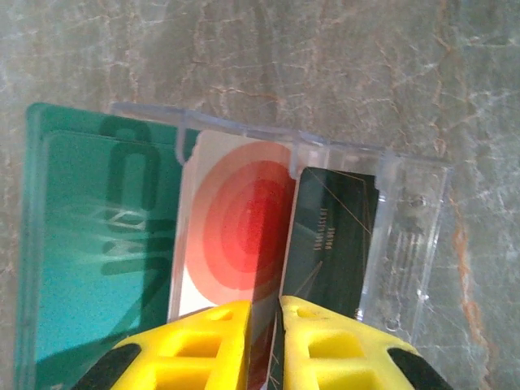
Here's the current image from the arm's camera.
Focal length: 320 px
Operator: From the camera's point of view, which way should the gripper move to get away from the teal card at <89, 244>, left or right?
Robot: right
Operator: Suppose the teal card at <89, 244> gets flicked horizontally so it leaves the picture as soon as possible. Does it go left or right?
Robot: left
